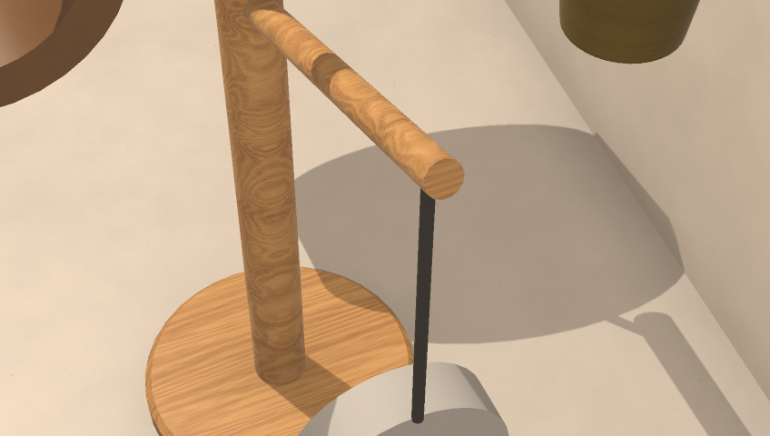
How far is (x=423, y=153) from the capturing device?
31.1 cm

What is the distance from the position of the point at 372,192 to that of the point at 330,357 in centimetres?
11.9

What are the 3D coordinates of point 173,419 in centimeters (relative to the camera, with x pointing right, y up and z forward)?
(-9.2, -8.7, 56.6)

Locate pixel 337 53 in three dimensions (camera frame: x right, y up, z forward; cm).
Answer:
(-2.7, 9.5, 75.2)

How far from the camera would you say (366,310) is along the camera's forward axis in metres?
0.607

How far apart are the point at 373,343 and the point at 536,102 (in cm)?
20.0

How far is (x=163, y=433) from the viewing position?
0.563m

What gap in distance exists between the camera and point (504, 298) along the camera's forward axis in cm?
63.1

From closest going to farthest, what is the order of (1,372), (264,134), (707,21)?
(264,134) → (707,21) → (1,372)

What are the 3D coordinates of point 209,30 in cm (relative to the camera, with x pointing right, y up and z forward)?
(-10.3, 11.0, 76.5)

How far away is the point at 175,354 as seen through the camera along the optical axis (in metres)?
0.589

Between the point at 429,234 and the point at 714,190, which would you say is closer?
the point at 429,234

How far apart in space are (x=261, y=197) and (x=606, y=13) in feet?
0.471

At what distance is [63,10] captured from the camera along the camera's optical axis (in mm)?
411

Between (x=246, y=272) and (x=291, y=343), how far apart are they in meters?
0.047

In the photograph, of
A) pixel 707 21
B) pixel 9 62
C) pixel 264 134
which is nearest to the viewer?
pixel 9 62

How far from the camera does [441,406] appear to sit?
1.313 ft

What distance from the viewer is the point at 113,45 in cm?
75.5

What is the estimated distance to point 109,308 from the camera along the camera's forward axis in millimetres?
625

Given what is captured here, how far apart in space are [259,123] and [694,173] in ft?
0.784

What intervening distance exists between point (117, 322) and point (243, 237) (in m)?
0.135
